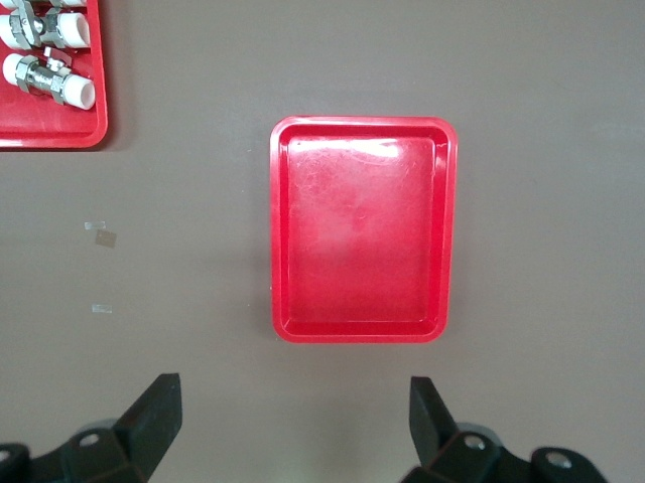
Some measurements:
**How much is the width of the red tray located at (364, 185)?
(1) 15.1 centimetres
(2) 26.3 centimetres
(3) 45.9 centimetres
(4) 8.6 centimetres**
2

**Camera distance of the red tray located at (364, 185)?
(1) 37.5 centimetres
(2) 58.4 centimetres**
2

